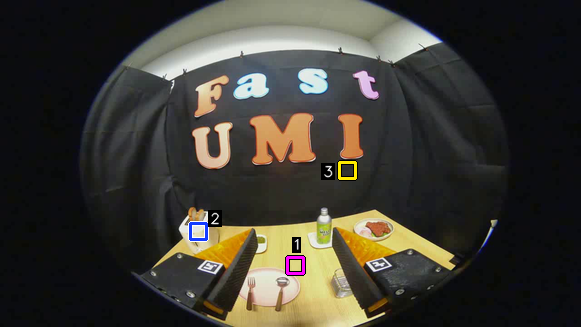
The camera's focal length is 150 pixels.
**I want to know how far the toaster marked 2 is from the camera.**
Around 42.5 cm.

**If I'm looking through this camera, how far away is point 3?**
It's roughly 81.5 cm from the lens.

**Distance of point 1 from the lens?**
42.6 cm.

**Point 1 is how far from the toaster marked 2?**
Best guess: 38.4 cm.

